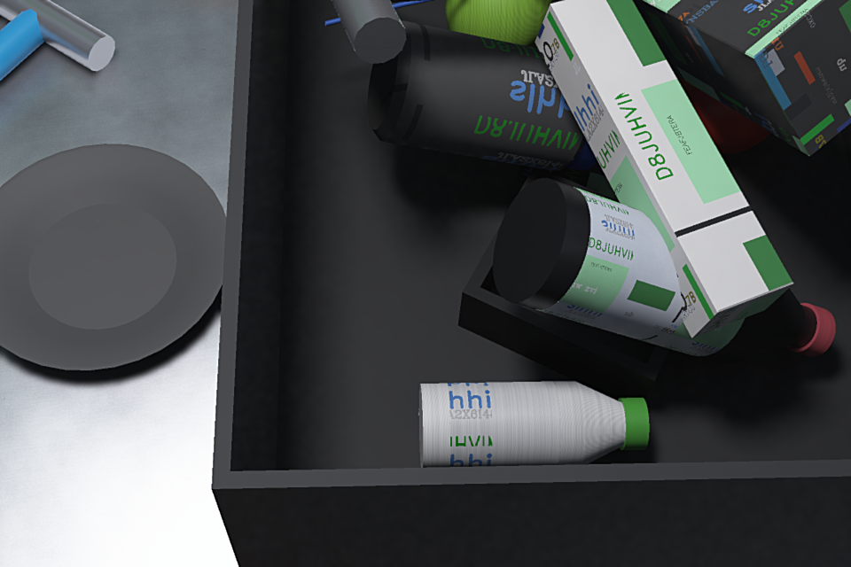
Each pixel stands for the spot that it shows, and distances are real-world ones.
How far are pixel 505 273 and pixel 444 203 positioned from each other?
0.166 m

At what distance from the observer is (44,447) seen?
2.284 ft

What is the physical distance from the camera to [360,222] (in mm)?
777

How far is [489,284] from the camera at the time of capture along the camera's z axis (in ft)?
2.425

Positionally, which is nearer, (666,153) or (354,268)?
(666,153)

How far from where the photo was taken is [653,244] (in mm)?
618

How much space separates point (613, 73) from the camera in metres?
0.644

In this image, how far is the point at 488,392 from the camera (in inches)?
26.34

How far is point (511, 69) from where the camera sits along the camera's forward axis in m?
0.695

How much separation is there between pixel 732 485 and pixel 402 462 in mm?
260

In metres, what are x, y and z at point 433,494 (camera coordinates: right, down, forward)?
(0.003, 0.084, 0.474)

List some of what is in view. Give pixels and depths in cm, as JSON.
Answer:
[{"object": "jar", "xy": [475, 101], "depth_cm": 68.7}, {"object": "box", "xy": [661, 159], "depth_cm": 62.6}]

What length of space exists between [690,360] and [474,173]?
0.190m

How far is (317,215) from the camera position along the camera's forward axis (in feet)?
2.555

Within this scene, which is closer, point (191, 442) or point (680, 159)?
point (680, 159)

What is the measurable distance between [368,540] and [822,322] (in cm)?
32.2

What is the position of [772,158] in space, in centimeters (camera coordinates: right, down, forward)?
(23.8, -8.6, 81.6)
